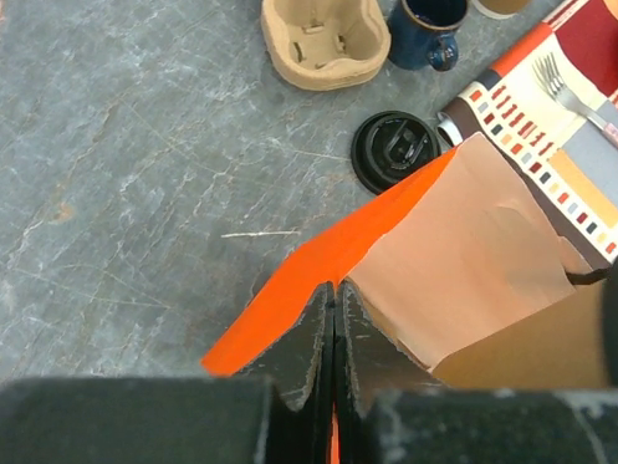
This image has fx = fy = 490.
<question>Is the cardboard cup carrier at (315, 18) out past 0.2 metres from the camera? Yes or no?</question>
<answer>Yes.</answer>
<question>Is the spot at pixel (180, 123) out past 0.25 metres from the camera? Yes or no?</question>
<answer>Yes.</answer>
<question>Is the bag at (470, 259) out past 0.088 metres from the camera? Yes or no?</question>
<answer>Yes.</answer>
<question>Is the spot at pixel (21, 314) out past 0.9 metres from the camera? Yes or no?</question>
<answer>No.</answer>
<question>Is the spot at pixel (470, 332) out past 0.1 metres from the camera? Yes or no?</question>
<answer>Yes.</answer>
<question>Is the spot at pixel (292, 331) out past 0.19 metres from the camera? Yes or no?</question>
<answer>No.</answer>
